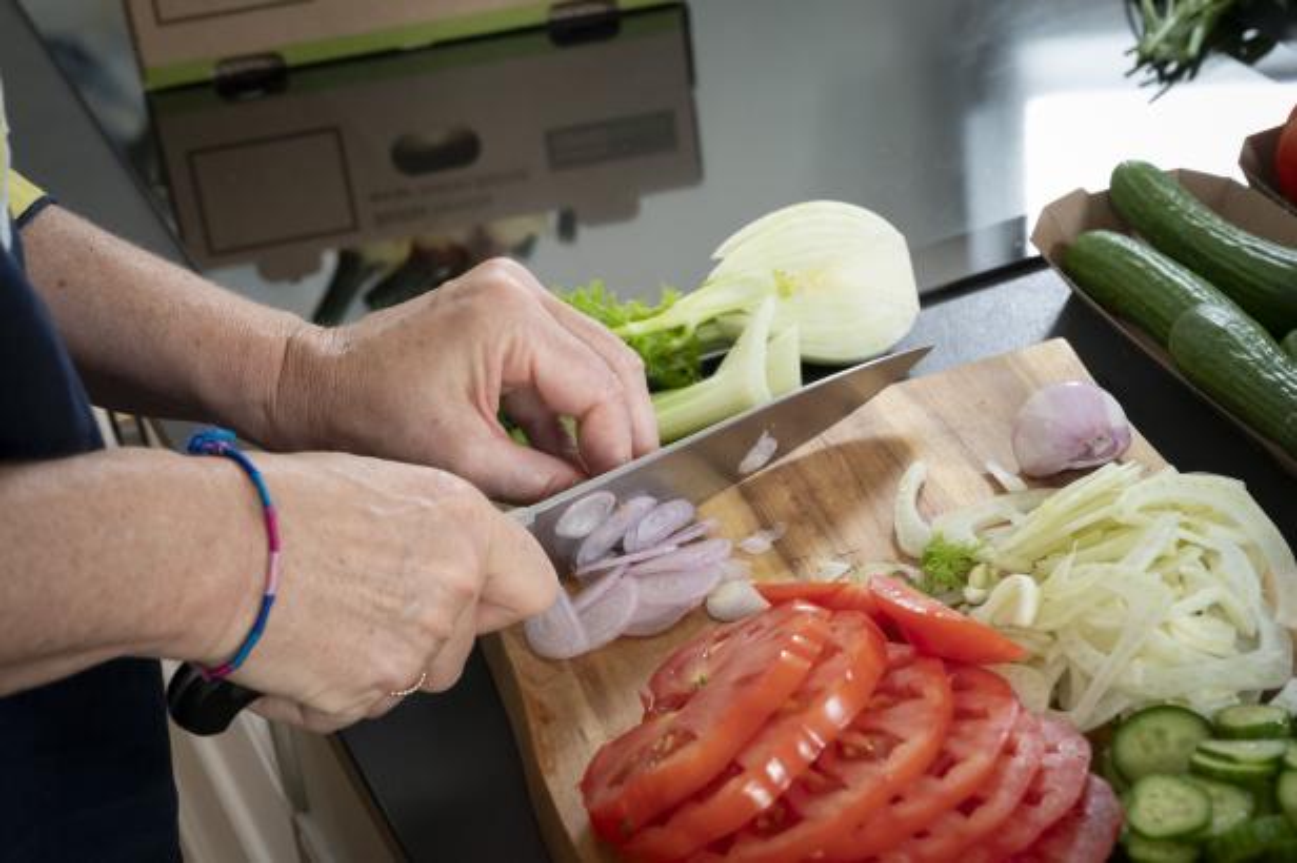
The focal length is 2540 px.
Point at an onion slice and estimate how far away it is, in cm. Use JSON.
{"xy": [685, 558], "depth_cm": 87.1}
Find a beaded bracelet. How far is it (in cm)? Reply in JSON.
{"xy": [272, 535], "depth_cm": 69.6}
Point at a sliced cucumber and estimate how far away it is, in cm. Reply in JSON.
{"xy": [1159, 741], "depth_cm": 76.1}
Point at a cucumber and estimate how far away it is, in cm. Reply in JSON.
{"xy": [1135, 281], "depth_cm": 94.6}
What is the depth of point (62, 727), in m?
0.756
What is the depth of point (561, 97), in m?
1.188
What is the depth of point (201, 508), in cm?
68.6
